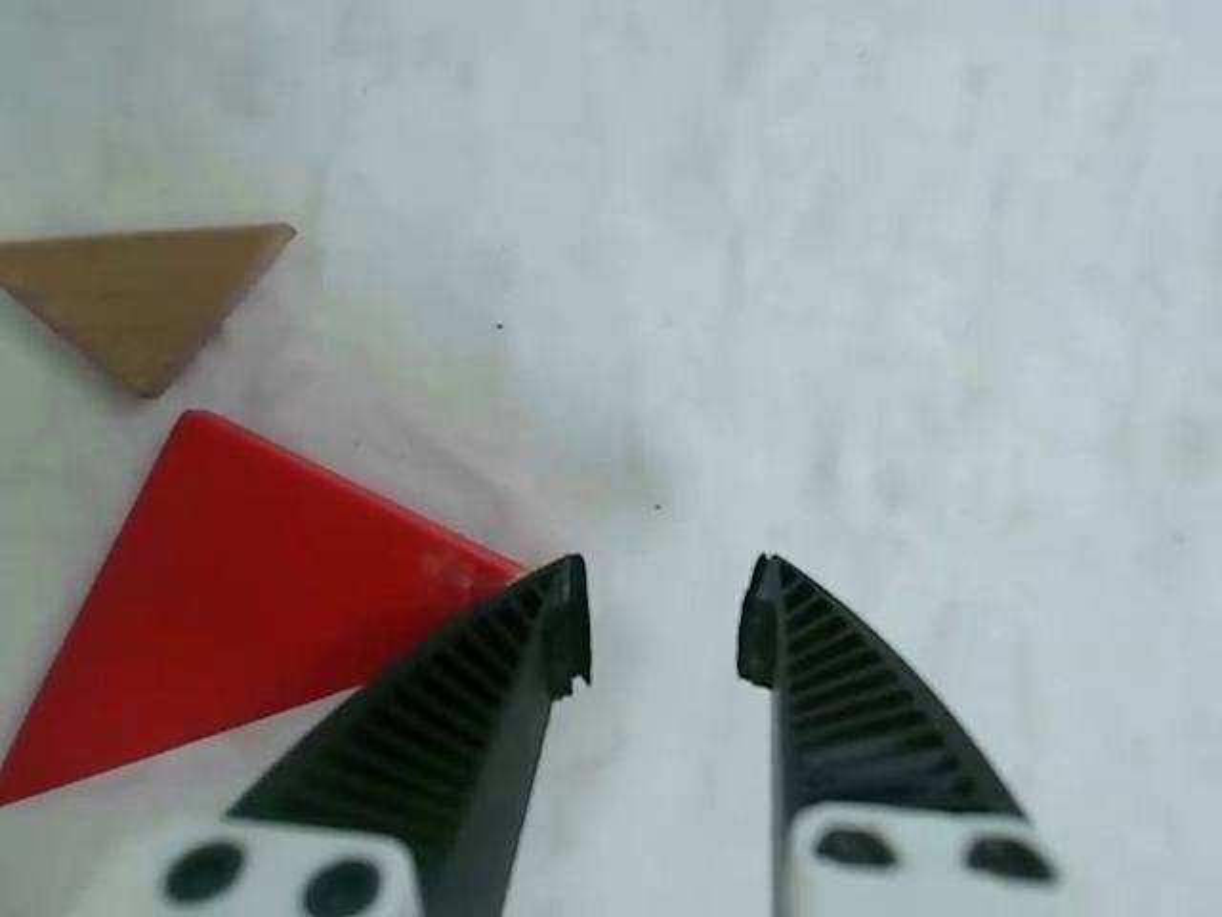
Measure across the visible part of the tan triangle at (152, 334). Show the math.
Real size ≈ 2.7 cm
Edge pixels: (146, 232), (156, 396)
Apparent size = √((156 - 146)² + (396 - 232)²) = 164 px
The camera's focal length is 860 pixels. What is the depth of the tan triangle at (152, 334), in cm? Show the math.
Depth = focal length · real size / apparent size = 860 · 2.7 / 164 = 14.2 cm
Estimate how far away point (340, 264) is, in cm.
14.9
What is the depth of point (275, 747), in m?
0.148
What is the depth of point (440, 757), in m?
0.092
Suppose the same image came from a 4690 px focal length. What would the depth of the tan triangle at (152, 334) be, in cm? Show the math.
Depth = focal length · real size / apparent size = 4690 · 2.7 / 164 = 77.2 cm
